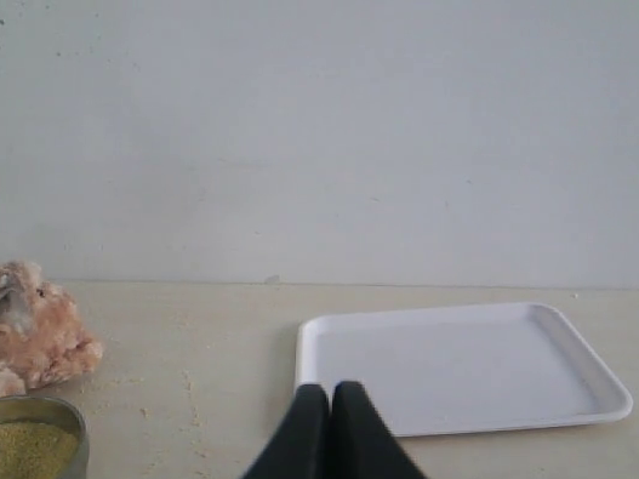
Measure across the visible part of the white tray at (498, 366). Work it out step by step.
Real span ≈ 26.4 cm
Edges: (296, 380), (602, 360)
Span in pixels = √((602 - 296)² + (380 - 360)²) = 307 px
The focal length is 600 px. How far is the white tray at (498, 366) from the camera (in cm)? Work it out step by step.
Distance from the camera = focal length × real span / span in pixels = 600 × 26.4 / 307 = 51.6 cm
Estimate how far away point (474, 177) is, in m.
0.64
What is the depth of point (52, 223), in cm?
75.9
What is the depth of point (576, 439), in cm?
44.3
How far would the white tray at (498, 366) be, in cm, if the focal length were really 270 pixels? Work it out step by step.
Distance from the camera = focal length × real span / span in pixels = 270 × 26.4 / 307 = 23.2 cm
